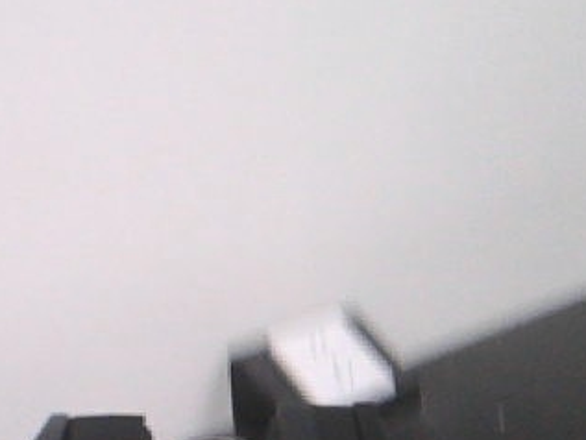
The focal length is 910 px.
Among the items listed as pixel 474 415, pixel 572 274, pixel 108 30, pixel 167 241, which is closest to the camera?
pixel 108 30

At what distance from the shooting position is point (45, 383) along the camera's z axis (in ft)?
2.263

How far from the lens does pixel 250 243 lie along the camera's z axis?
80.2 centimetres

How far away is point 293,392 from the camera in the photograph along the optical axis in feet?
2.543

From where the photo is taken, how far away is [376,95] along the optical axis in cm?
87.7

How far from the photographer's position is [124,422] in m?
0.117

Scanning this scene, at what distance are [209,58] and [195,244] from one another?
0.156 meters

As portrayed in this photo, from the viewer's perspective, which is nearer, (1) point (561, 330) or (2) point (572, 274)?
(1) point (561, 330)

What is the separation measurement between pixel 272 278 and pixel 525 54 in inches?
15.60

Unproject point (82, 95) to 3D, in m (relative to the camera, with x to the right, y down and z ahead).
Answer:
(-0.160, -0.095, 0.683)

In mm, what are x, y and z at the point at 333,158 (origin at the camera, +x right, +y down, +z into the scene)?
(37, -57, 853)

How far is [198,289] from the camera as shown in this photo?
772 millimetres

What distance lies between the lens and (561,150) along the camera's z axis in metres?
1.068

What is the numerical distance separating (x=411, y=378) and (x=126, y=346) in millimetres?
263

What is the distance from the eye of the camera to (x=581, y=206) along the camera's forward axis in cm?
110.5

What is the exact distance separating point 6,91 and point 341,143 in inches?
12.94

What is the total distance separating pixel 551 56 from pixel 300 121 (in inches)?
14.14

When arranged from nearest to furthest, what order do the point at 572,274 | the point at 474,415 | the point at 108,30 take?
the point at 108,30 < the point at 474,415 < the point at 572,274

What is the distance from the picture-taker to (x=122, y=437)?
0.114 metres

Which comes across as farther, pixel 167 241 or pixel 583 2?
pixel 583 2

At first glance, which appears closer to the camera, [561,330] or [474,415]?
[474,415]

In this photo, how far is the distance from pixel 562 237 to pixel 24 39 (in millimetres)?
688

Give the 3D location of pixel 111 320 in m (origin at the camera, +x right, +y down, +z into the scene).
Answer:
(-0.146, 0.082, 0.722)
